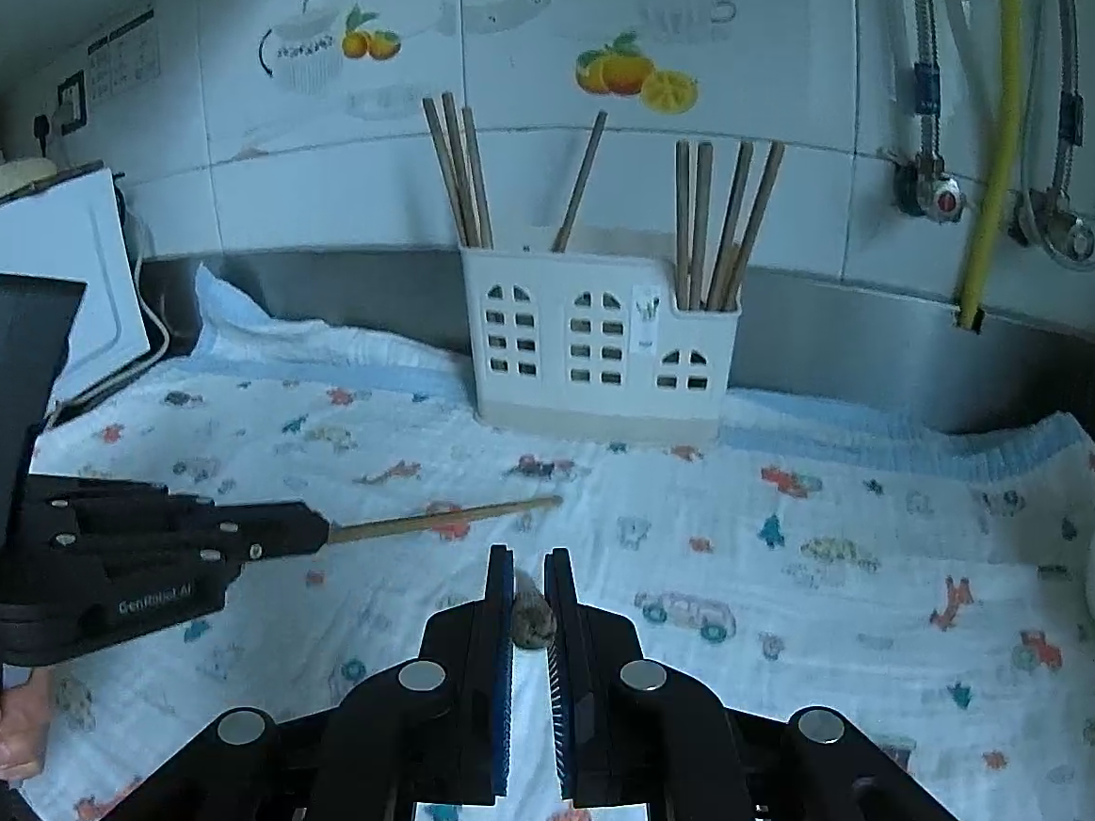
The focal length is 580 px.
From the image, the width of the white perforated utensil holder is estimated at 18.6 centimeters.
The white perforated utensil holder appears at a camera distance of 39.5 centimeters.
The picture puts the white appliance located at (x=64, y=231) at a depth of 46.7 centimeters.
